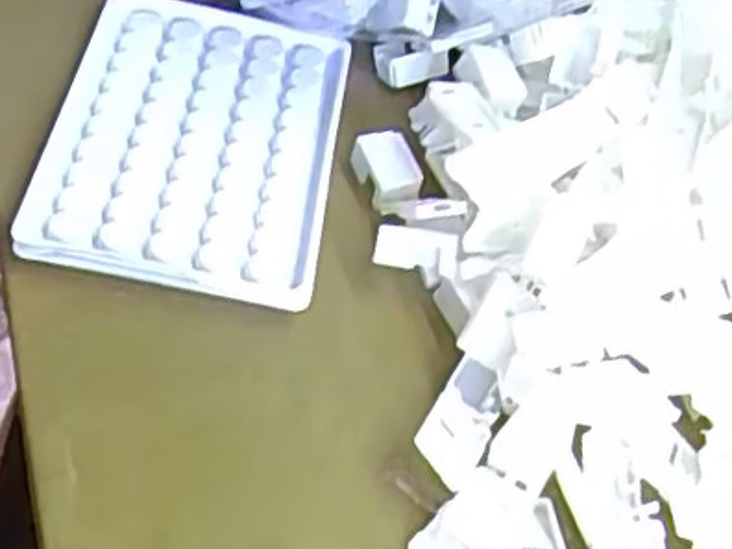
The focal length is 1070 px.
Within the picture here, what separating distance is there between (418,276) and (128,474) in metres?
0.115

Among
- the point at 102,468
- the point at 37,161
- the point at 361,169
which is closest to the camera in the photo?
the point at 102,468

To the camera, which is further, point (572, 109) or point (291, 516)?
point (572, 109)

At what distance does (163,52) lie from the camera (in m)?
0.385

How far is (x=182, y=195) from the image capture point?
1.140 feet

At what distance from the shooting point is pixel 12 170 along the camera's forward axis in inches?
13.68

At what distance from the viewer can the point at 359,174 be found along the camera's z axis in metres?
0.378

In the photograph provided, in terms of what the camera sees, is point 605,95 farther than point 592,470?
Yes

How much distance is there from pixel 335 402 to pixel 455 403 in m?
0.036

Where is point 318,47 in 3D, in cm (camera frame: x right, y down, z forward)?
(-1.8, -8.7, 40.5)

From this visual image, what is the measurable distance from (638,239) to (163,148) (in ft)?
0.518

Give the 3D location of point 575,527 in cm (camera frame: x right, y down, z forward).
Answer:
(6.0, 7.3, 31.2)

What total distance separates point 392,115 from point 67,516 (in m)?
0.184

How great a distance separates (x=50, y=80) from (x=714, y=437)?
25.3 cm

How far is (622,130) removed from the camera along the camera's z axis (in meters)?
0.372

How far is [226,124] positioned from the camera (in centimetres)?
37.1

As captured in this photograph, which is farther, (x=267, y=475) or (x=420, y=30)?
(x=420, y=30)

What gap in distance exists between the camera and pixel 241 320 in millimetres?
334

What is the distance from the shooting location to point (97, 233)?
1.086 feet

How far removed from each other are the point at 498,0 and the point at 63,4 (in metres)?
0.164

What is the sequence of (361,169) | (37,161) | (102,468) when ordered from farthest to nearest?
(361,169) > (37,161) > (102,468)

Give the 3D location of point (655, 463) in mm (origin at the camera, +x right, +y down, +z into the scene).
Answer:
(84, 55, 318)

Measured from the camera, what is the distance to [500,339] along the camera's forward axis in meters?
0.324
